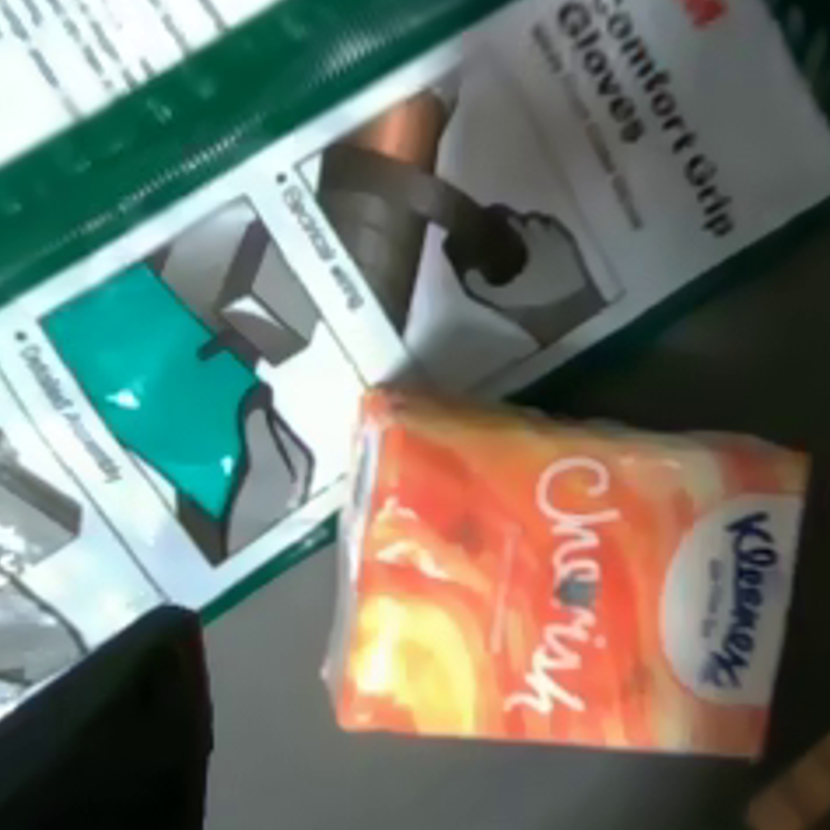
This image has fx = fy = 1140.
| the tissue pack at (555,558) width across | 5.1 centimeters |
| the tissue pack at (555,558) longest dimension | 7.4 centimeters |
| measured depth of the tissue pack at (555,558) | 17.8 centimeters |
